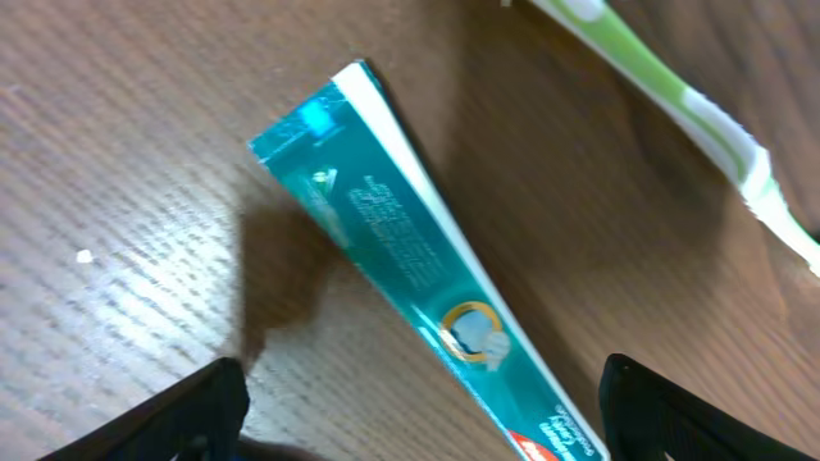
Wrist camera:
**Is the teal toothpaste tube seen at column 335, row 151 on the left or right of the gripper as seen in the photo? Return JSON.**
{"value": "left"}

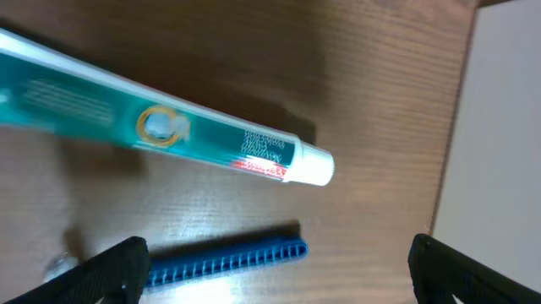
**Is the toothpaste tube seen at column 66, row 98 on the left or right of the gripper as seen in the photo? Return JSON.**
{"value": "left"}

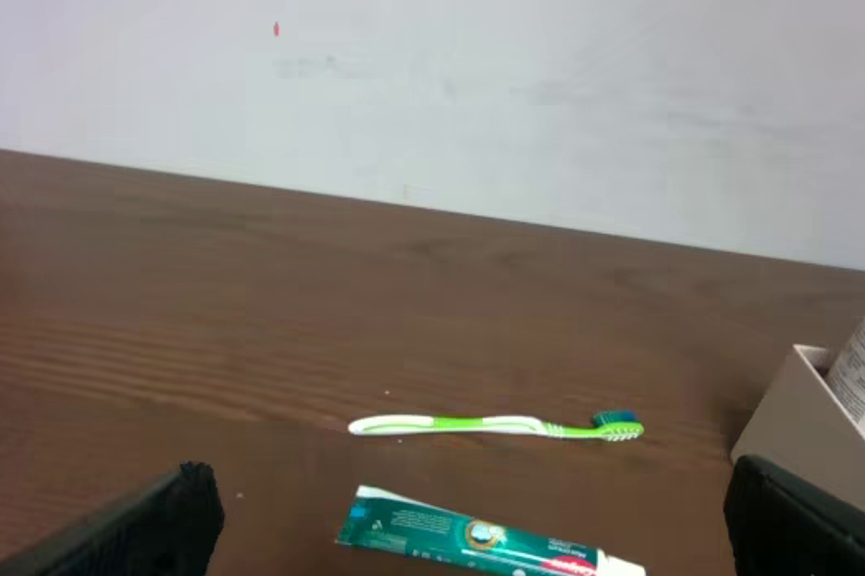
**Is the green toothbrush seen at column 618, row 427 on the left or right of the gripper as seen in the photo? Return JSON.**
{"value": "right"}

